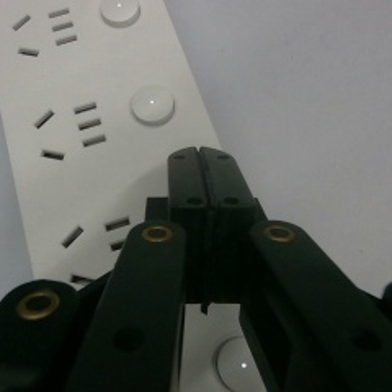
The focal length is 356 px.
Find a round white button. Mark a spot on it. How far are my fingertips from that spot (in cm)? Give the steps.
Where the fingertips would meet: pixel (189, 180), depth ≈ 10.8 cm
Round white button: pixel (152, 105), depth ≈ 11.8 cm
Ahead = object depth − fingertip depth = 11.8 − 10.8 = 1.0 cm
Right of the fingertips ≈ -1.2 cm
Down from the fingertips ≈ -2.5 cm
Straight-line distance = √(ahead² + right² + down²) = √(1.0² + (-1.2)² + (-2.5)²) = 2.9 cm
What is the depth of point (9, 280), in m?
0.136
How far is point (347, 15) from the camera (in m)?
0.170
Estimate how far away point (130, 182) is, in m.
0.112
